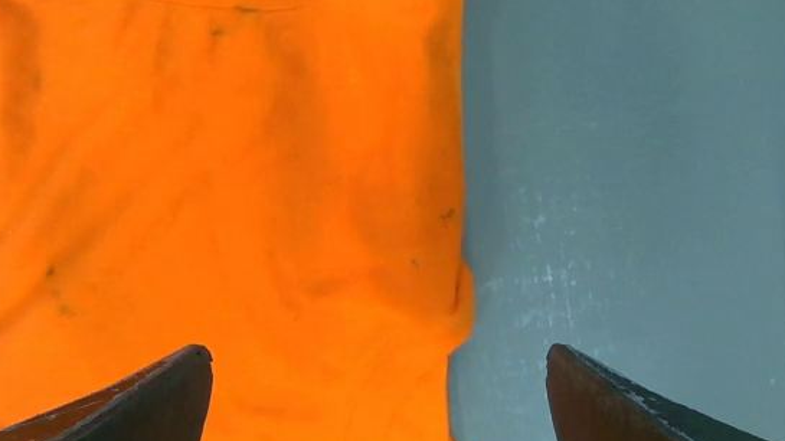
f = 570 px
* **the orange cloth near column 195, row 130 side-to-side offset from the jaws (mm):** left by 71
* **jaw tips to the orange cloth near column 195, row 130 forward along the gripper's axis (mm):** 102
